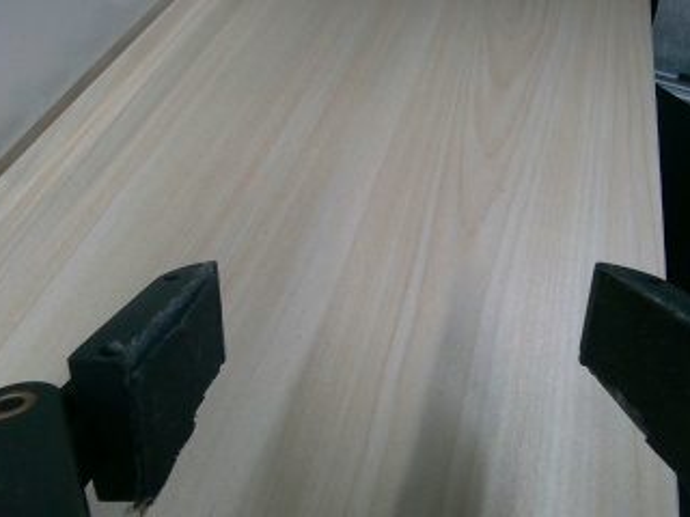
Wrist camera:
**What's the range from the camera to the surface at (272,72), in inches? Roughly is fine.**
Maybe 8 in.

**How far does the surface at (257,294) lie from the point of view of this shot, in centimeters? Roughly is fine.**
About 15 cm.

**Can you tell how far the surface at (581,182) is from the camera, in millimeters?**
It's roughly 177 mm from the lens.

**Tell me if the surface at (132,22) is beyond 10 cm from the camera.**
yes

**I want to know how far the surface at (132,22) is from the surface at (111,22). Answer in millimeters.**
Approximately 15 mm.

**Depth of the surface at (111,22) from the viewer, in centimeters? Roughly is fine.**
Somewhere near 19 cm.

